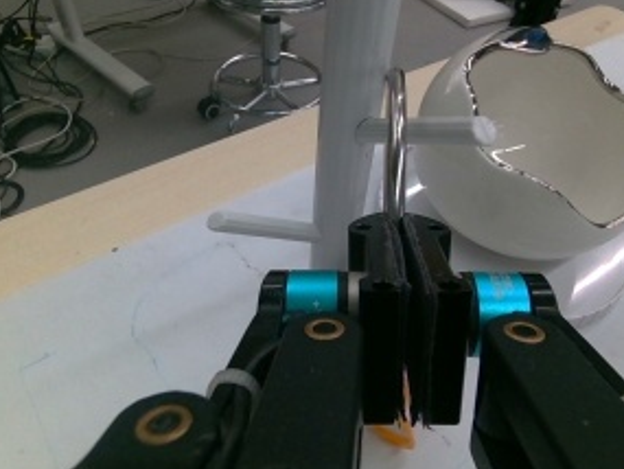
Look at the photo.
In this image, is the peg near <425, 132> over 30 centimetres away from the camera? no
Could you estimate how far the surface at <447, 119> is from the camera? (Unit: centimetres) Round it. 12 centimetres, roughly.
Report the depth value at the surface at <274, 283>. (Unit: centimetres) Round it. Around 9 centimetres.
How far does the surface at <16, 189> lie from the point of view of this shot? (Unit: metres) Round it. About 1.24 metres from the camera.
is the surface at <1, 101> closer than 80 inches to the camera yes
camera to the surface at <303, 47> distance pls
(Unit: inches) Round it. 70 inches or so.
